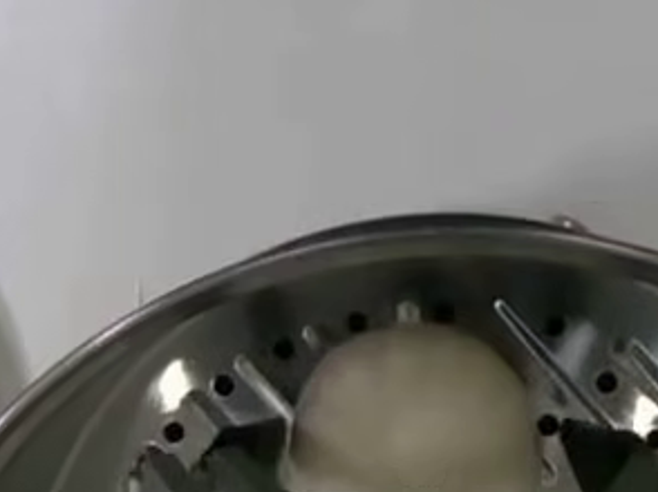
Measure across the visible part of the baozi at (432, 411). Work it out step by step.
Physical size ≈ 7.8 cm
Opposite edges: (296, 411), (533, 411)
Size in pixels = 533 - 296 = 237 px
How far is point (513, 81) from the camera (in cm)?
37.3
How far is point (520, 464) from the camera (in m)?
0.24
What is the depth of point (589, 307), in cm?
23.0
